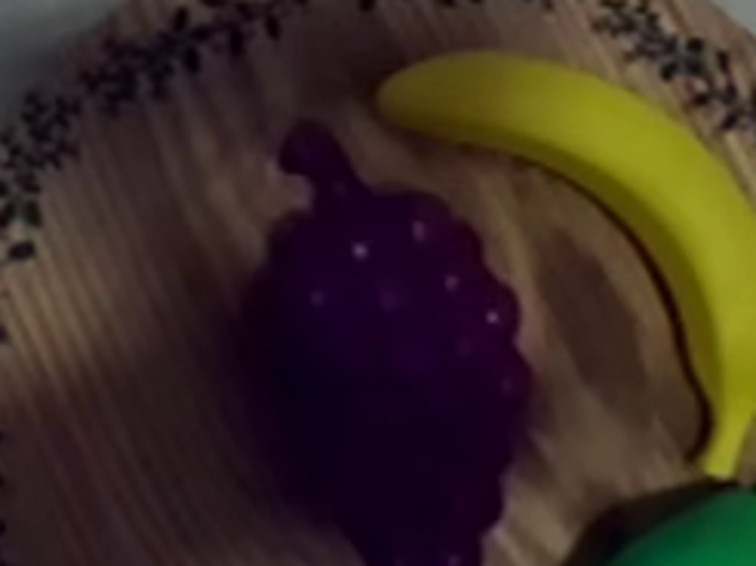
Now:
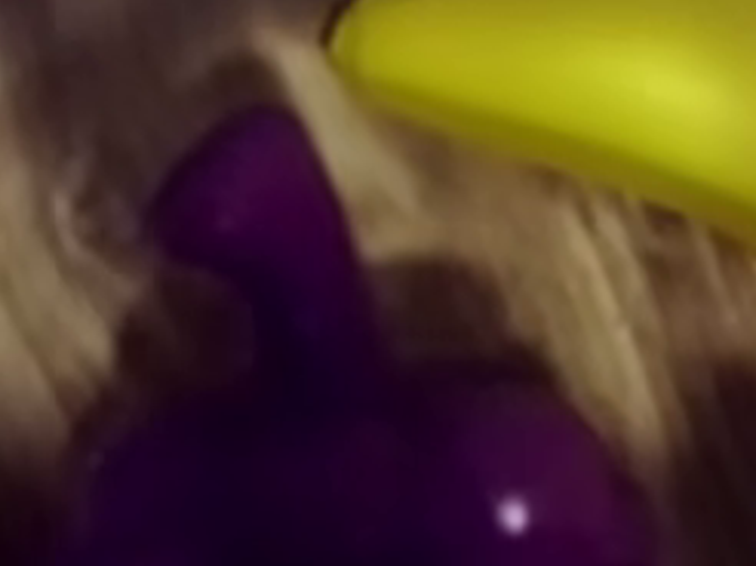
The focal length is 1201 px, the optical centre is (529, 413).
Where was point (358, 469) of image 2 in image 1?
[397, 222]
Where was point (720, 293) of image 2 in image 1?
[548, 199]
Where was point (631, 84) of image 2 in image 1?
[487, 101]
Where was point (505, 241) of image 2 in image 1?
[452, 179]
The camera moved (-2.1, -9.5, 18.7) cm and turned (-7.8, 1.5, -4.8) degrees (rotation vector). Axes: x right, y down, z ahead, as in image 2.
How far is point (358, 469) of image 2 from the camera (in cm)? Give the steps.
Same point in image 1: (397, 222)
Lens distortion: small
Corrected for the turn = (397, 222) rotated by (7.8, -1.5, 4.8) degrees = (384, 37)
Shift in y = 37 − 469 = -432 px
Pixels from centre = 37 − 413 = -376 px
Depth = (focal length × move down − pixels from centre × move ahead) ÷ shift = (1201 × (-9.5) − (-376) × 18.7) ÷ (-432) = (-11409.5 − (-7031.2)) ÷ (-432) = -4378.3 ÷ (-432) = 10.1 cm
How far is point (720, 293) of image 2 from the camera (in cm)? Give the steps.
Same point in image 1: (548, 199)
Lens distortion: small
Corrected for the turn = (548, 199) rotated by (7.8, -1.5, 4.8) degrees = (542, 26)
Shift in y = 26 − 293 = -267 px
Pixels from centre = 26 − 413 = -387 px
Depth = (focal length × move down − pixels from centre × move ahead) ÷ shift = (1201 × (-9.5) − (-387) × 18.7) ÷ (-267) = (-11409.5 − (-7236.9)) ÷ (-267) = -4172.6 ÷ (-267) = 15.6 cm
